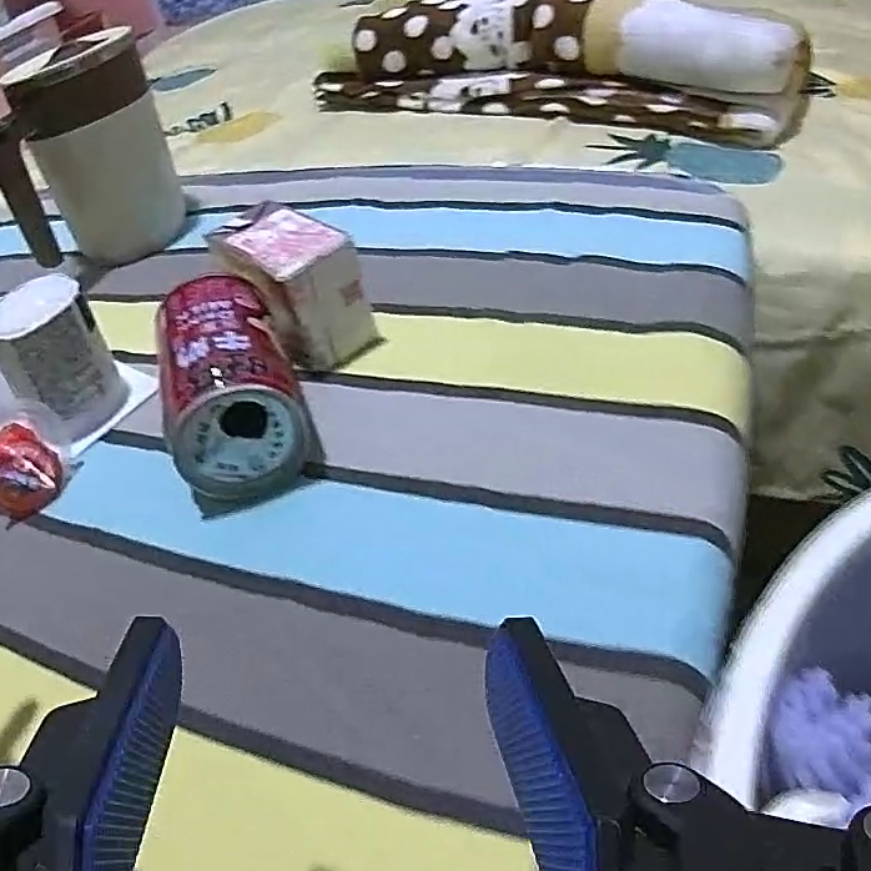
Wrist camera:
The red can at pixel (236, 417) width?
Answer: 4.6 centimeters.
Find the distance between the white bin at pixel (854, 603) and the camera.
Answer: 20.3 centimeters.
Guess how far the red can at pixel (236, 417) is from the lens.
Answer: 26.1 centimeters.
